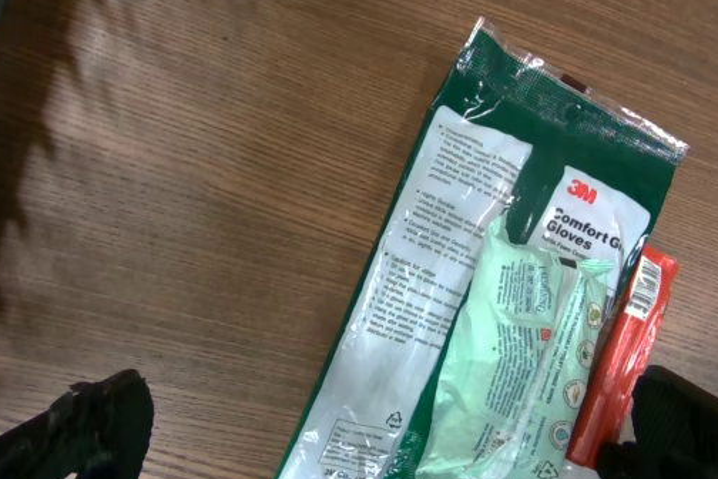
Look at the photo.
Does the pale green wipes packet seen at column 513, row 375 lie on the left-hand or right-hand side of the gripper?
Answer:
Right
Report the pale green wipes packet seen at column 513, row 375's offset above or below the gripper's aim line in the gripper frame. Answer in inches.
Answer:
Down 2.8 in
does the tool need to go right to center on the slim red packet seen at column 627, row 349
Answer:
Yes
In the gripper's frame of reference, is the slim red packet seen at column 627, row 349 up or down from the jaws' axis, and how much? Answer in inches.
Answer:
Down 3.5 in
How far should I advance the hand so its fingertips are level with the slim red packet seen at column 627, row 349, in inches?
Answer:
4.6 in
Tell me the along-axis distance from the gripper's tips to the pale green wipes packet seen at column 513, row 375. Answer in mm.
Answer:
81 mm
